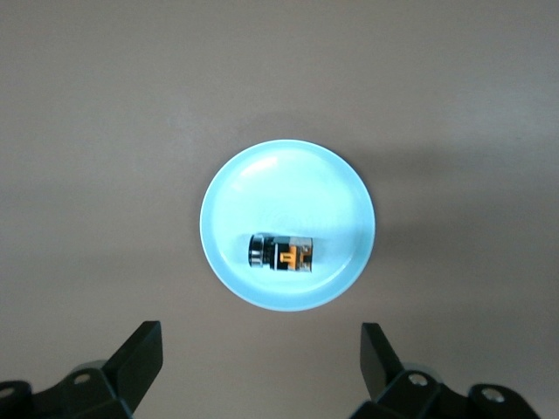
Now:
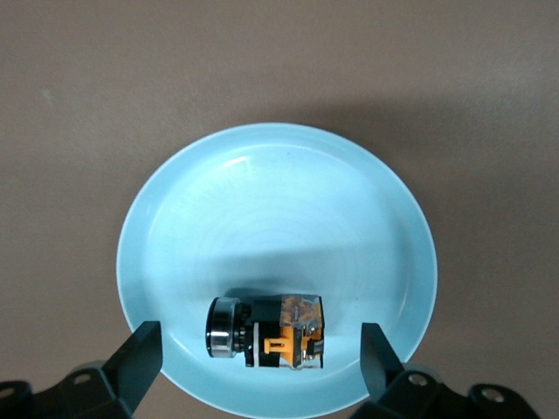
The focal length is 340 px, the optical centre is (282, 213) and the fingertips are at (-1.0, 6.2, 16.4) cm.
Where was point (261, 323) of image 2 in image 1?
[279, 244]
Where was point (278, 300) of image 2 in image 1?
[288, 237]
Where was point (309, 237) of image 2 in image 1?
[307, 205]
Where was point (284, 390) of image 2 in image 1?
[289, 295]
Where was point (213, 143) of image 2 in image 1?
[257, 149]
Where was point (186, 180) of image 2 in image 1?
[241, 169]
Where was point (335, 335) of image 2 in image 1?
[320, 263]
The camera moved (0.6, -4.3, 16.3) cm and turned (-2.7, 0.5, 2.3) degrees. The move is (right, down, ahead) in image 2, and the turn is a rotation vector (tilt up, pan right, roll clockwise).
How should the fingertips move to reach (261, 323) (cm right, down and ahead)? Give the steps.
In image 1: (279, 244)
Lens distortion: small
Corrected for the turn = (279, 244) rotated by (2.7, -0.5, -2.3) degrees = (277, 228)
Shift in y = 228 - 323 = -95 px
Pixels from centre = 228 - 213 = 15 px
Depth = (focal length × move down - pixels from centre × move ahead) / shift = (340 × (-4.3) - 15 × 16.3) / (-95) = (-1462 - 244.5) / (-95) = -1706.5 / (-95) = 18.0 cm
Right of the camera = (x - centre x) × depth / focal length = (261 - 282) × 18.0 / 340 = -1.1 cm
Down from the camera = (y - centre y) × depth / focal length = (323 - 213) × 18.0 / 340 = 5.8 cm
Offset = (right, down, depth) - fingertips = (-1.1, 5.8, 18.0) - (-1.0, 6.2, 16.4) = (-0.1, -0.4, 1.6) cm
Between the fingers? no
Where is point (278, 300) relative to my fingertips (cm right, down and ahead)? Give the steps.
In image 1: (288, 237)
Lens distortion: small
Corrected for the turn = (288, 237) rotated by (2.7, -0.5, -2.3) degrees = (286, 221)
Shift in y = 221 - 300 = -79 px
Pixels from centre = 221 - 213 = 8 px
Depth = (focal length × move down - pixels from centre × move ahead) / shift = (340 × (-4.3) - 8 × 16.3) / (-79) = (-1462 - 130.4) / (-79) = -1592.4 / (-79) = 20.2 cm
Right of the camera = (x - centre x) × depth / focal length = (278 - 282) × 20.2 / 340 = -0.2 cm
Down from the camera = (y - centre y) × depth / focal length = (300 - 213) × 20.2 / 340 = 5.2 cm
Offset = (right, down, depth) - fingertips = (-0.2, 5.2, 20.2) - (-1.0, 6.2, 16.4) = (0.8, -1.0, 3.8) cm
Between the fingers? no
